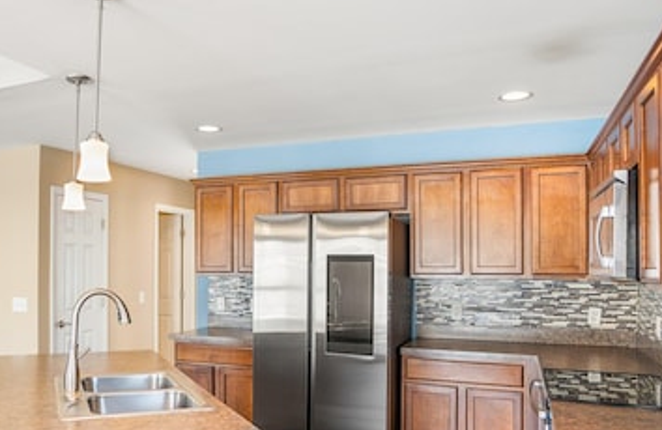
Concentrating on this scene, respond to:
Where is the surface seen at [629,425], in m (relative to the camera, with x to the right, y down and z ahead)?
(0.97, 0.70, 2.03)

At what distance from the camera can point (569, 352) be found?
12.0ft

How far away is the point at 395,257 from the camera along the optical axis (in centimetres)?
379

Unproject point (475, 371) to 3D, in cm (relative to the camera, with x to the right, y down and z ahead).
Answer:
(86, 96, 362)

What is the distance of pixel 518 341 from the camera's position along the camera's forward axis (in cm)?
409

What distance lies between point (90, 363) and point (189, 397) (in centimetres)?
85

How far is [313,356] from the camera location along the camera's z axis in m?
3.72

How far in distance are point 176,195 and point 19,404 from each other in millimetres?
5072

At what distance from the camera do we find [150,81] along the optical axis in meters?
3.07

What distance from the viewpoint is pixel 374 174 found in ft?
13.9

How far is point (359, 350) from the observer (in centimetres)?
363

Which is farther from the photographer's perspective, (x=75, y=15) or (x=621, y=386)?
(x=621, y=386)

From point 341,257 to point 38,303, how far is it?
2579mm

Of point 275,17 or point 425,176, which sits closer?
point 275,17

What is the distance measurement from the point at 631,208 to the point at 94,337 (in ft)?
14.3

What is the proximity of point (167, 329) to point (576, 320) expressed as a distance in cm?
479

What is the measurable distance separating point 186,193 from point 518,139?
4092 mm

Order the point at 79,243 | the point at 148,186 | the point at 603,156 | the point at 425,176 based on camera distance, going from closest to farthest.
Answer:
1. the point at 603,156
2. the point at 425,176
3. the point at 79,243
4. the point at 148,186

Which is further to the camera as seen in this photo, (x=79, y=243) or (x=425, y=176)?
(x=79, y=243)

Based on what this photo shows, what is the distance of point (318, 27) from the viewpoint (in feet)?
8.20

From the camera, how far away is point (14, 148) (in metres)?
4.64

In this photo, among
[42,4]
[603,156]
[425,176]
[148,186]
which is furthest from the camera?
[148,186]

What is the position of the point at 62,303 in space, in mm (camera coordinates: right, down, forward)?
(-2334, 767, 4765)
